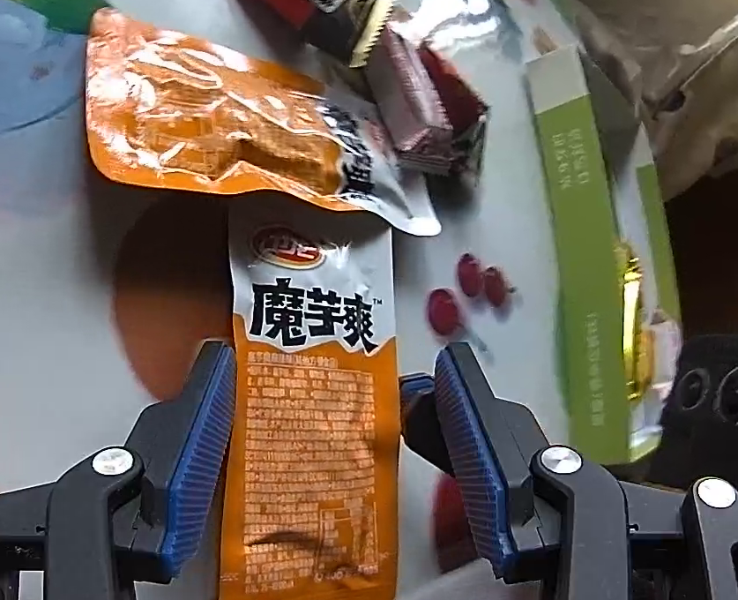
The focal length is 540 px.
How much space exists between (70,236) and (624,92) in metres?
0.755

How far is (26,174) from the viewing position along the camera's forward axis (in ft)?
0.320

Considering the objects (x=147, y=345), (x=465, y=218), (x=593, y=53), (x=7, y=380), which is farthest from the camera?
(x=593, y=53)

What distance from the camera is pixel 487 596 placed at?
0.189 m

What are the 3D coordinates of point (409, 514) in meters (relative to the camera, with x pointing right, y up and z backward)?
(0.014, -0.073, -0.173)

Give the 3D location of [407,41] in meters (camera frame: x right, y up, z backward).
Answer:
(0.015, 0.093, -0.181)

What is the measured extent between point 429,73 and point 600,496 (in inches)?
6.41

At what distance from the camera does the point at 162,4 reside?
0.419 ft

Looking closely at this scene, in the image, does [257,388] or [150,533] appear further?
[257,388]

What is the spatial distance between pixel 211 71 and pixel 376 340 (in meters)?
0.086

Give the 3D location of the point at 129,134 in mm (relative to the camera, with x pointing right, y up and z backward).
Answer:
(-54, 36, -110)

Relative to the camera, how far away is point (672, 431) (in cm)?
19.2

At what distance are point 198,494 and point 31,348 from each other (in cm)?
4.8

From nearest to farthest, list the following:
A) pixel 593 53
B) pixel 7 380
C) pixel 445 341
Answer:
pixel 7 380
pixel 445 341
pixel 593 53

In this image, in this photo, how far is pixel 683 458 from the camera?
7.05 inches

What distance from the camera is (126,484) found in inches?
2.93

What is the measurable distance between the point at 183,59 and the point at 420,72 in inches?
3.52

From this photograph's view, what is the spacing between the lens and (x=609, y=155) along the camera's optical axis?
0.401 m

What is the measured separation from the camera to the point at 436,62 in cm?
19.0

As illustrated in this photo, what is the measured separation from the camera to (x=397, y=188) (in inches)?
6.98

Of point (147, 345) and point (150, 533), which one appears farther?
point (147, 345)

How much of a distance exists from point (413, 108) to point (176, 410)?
5.16 inches

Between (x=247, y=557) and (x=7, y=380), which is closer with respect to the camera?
(x=7, y=380)
